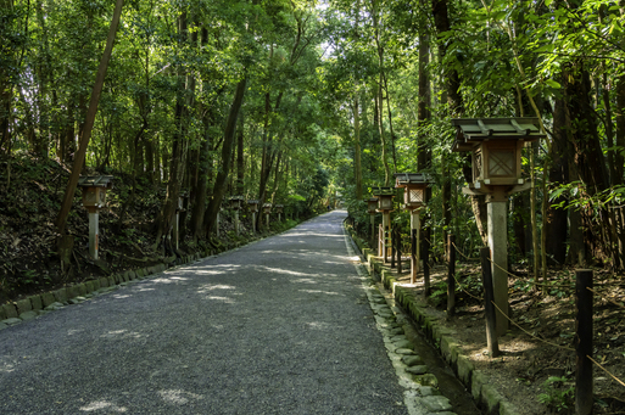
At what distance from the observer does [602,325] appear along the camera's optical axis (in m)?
3.24

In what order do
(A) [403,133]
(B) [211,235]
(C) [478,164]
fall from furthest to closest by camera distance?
(A) [403,133] > (B) [211,235] > (C) [478,164]

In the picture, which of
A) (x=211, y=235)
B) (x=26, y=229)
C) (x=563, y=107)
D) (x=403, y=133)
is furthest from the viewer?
(x=403, y=133)

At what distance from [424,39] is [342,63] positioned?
11.8 ft

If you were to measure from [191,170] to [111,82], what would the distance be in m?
4.63

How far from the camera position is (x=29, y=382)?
315 centimetres

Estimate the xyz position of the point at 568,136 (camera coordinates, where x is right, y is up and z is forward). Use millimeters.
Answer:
(3094, 855, 4902)

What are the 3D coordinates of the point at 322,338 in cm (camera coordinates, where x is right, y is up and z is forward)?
(10, -141, 437)

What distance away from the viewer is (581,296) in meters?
2.18

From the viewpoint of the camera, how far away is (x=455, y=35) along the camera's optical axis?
168 inches

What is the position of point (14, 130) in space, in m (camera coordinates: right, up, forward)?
(-6.35, 1.63, 8.56)

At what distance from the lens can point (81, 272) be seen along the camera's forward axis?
7.34 metres

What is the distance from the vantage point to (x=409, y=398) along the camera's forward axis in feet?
10.0

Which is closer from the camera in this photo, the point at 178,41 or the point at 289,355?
the point at 289,355

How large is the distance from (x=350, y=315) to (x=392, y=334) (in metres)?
0.76

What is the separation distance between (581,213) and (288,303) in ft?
13.1

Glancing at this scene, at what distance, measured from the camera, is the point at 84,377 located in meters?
3.24

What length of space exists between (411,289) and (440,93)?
3.03 meters

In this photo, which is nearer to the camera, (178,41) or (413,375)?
(413,375)

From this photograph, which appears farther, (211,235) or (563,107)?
(211,235)

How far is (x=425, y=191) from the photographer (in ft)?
25.4

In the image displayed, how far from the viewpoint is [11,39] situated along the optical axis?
6.48 m

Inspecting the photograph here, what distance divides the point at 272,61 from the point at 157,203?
7.36m
